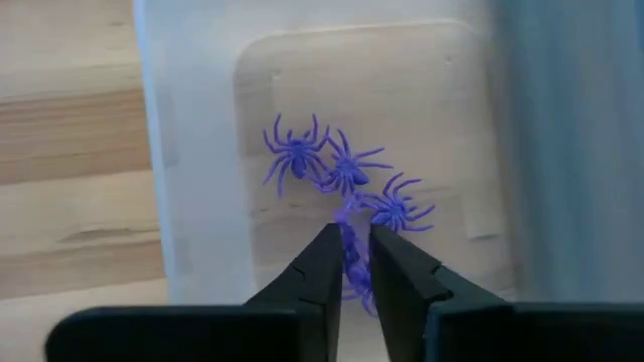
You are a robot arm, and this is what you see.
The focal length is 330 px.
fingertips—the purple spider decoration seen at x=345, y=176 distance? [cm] 3.3
